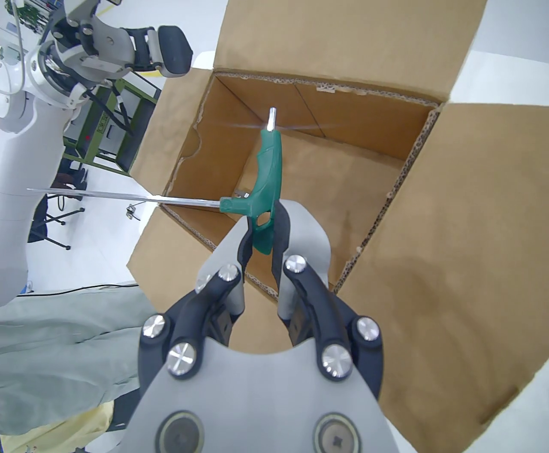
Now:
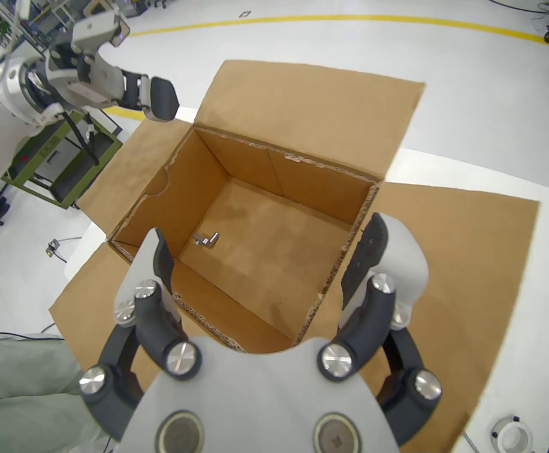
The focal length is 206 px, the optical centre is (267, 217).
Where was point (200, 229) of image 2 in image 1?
[240, 184]
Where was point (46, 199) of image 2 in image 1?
[115, 171]
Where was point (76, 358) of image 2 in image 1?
[152, 303]
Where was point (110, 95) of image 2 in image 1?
[122, 61]
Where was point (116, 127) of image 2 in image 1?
[156, 89]
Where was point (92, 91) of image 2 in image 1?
[104, 61]
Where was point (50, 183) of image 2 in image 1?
[115, 156]
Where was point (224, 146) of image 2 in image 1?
[248, 89]
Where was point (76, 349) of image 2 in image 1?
[151, 297]
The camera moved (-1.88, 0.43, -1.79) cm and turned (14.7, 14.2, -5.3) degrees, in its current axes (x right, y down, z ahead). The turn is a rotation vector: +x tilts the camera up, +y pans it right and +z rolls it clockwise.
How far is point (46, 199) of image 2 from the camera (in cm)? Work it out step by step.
Match in image 1: (115, 171)
Lens distortion: too large to triangulate
Estimated depth: about 126.8 cm
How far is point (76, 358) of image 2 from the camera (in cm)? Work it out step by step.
Match in image 1: (152, 303)
Lens distortion: too large to triangulate
Estimated depth: about 22.2 cm
